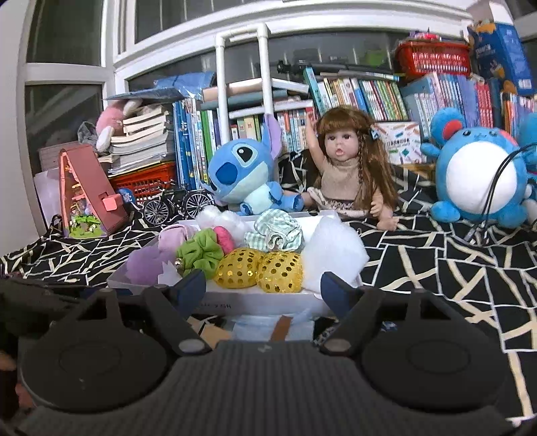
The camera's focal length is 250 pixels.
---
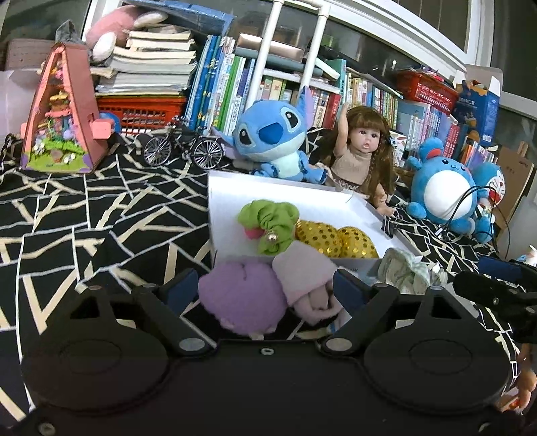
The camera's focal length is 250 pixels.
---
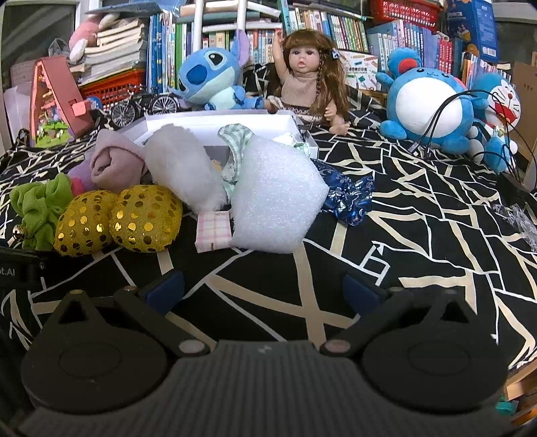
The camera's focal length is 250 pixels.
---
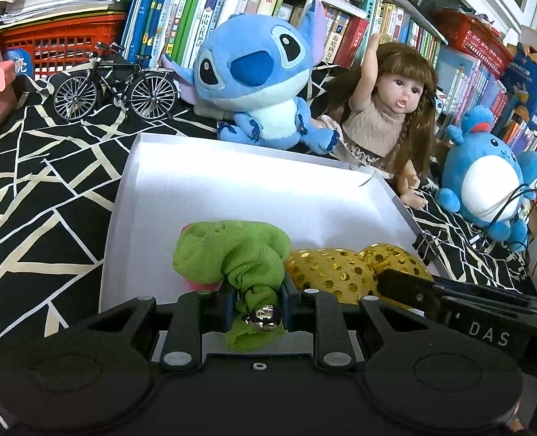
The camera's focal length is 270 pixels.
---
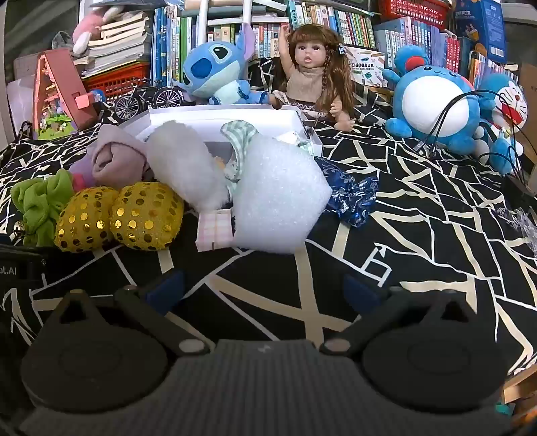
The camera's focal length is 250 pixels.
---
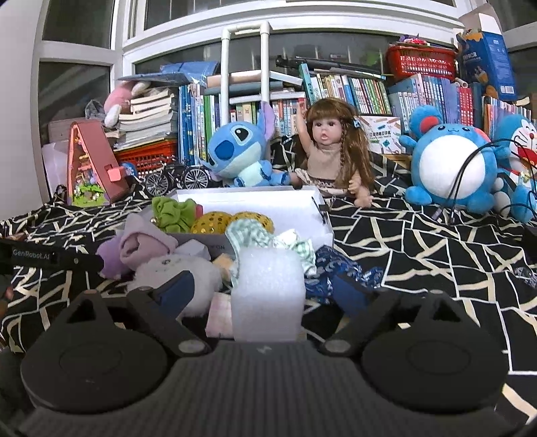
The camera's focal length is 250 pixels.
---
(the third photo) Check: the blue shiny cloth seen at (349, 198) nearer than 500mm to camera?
Yes.

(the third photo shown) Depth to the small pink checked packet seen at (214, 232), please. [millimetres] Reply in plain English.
Somewhere near 179mm.

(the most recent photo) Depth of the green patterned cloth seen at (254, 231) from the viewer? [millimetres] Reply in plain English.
I'd estimate 225mm.

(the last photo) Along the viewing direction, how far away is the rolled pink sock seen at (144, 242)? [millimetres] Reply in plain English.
Estimated at 242mm.

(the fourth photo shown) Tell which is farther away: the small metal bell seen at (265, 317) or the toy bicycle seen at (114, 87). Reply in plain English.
The toy bicycle is the more distant one.

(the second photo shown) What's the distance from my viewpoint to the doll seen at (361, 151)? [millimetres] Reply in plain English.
The doll seen at (361, 151) sits about 524mm away.

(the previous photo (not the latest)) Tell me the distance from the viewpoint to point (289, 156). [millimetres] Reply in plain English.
I'd say 159mm.

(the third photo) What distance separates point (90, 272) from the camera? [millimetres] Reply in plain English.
Maybe 150mm.

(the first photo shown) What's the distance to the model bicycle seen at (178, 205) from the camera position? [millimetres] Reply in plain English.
Looks like 595mm.

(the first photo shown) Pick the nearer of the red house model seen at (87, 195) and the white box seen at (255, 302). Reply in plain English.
It's the white box.

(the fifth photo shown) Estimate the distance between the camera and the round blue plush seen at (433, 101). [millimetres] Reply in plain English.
I'd estimate 371mm.

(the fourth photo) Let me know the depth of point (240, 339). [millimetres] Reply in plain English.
Roughly 125mm from the viewpoint.

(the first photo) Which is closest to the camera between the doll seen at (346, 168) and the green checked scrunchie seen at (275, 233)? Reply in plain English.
The closer one is the green checked scrunchie.

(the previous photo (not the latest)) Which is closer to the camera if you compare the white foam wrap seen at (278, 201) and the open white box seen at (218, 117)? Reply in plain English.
The white foam wrap, by the look of it.

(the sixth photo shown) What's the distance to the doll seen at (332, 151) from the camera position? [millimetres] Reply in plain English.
Close to 514mm.

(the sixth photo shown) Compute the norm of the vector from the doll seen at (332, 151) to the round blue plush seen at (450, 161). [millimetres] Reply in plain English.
~255mm

